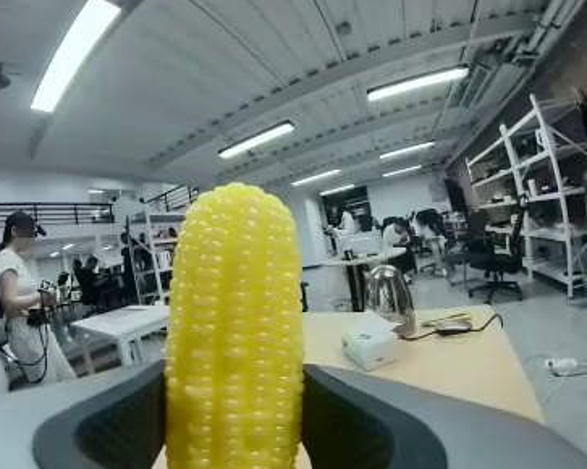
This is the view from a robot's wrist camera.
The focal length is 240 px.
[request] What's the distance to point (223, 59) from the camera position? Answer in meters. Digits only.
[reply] 1.976
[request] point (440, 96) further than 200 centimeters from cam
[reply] Yes
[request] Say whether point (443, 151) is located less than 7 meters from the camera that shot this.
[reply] Yes
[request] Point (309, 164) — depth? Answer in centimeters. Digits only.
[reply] 528.4
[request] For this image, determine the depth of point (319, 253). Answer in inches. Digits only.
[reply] 216.4
